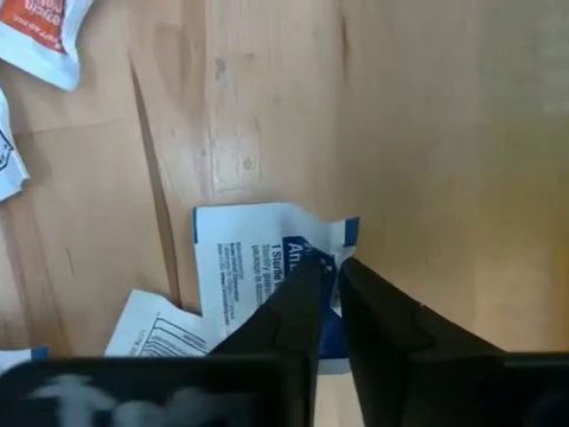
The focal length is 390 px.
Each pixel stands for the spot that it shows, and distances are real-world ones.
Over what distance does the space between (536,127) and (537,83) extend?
1.1cm

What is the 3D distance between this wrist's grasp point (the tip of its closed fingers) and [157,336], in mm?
55

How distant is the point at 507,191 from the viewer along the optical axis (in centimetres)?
10.0

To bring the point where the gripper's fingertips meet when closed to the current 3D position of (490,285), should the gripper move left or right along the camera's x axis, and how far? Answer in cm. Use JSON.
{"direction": "right", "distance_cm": 4.3}

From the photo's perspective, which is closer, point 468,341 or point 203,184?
point 468,341

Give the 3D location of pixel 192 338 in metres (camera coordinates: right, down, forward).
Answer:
(-0.026, 0.036, 0.113)

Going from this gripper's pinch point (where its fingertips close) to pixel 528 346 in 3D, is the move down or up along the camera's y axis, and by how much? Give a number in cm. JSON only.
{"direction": "down", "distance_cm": 2.1}

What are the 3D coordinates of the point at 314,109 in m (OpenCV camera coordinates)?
(0.008, -0.026, 0.097)

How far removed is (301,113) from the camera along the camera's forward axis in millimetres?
98

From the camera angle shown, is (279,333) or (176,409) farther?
(279,333)

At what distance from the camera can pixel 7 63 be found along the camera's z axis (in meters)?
0.096

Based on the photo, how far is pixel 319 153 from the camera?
10.0cm

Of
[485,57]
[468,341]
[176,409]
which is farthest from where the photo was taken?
[485,57]

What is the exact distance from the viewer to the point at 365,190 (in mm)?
101

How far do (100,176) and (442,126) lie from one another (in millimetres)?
90

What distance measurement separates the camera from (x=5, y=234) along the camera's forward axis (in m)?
0.109

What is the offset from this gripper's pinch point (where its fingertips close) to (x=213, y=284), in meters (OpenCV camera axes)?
(-0.035, 0.001, 0.001)

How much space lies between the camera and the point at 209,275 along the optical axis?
0.110 meters

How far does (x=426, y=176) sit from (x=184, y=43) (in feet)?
0.228

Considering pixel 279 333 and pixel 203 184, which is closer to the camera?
pixel 279 333

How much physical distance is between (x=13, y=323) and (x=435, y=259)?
4.82 inches

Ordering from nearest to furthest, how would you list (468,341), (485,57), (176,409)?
(176,409)
(468,341)
(485,57)

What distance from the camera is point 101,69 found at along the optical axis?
0.096 meters

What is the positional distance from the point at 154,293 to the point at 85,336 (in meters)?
0.026

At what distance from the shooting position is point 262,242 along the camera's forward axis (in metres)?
0.105

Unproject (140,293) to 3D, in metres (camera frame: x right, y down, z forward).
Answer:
(-0.041, 0.023, 0.112)

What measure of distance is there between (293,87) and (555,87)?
66 mm
